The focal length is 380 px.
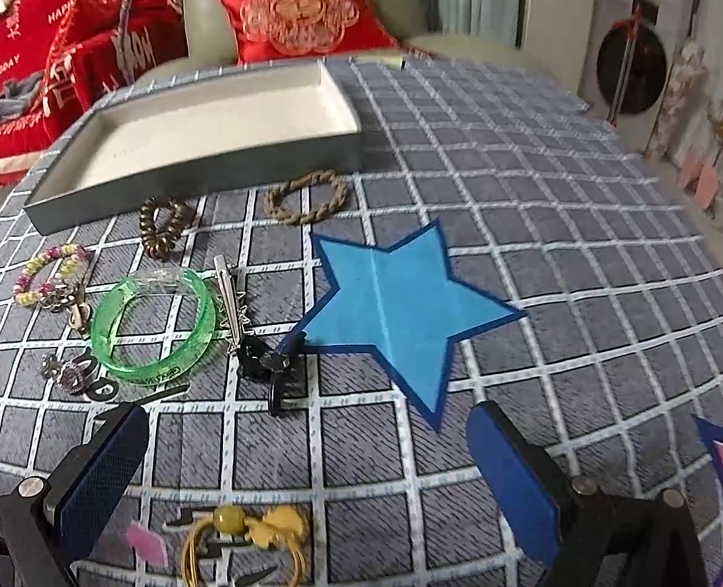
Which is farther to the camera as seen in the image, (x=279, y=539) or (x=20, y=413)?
(x=20, y=413)

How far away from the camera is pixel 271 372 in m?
0.172

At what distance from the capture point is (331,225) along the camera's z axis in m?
0.244

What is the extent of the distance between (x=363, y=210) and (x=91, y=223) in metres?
0.223

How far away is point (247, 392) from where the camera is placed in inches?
6.63

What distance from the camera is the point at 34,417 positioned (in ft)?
0.476

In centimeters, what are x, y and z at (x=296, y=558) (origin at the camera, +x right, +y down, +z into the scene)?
(-2.1, 10.0, 11.5)

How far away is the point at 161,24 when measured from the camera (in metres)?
0.994

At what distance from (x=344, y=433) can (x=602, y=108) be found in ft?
6.034

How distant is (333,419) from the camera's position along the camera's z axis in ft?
0.533

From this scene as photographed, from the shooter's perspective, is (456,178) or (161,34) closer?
(456,178)

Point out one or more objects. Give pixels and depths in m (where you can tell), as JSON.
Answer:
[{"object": "twisted rope ring", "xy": [307, 196]}, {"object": "blue star", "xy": [396, 303], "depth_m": 0.205}, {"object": "silver hair clip", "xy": [227, 294], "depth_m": 0.195}, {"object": "green bangle", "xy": [157, 324]}, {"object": "yellow cord bracelet", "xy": [242, 560]}, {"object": "bronze spiral hair tie", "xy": [163, 229]}]

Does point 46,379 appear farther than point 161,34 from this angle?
No

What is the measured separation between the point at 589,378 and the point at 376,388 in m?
0.118

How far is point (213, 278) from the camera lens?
0.698 feet

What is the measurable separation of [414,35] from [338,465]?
4.108 feet

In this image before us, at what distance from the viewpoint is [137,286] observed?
0.198 metres

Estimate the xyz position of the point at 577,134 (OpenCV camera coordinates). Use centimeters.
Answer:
(25.8, -18.1, 36.1)
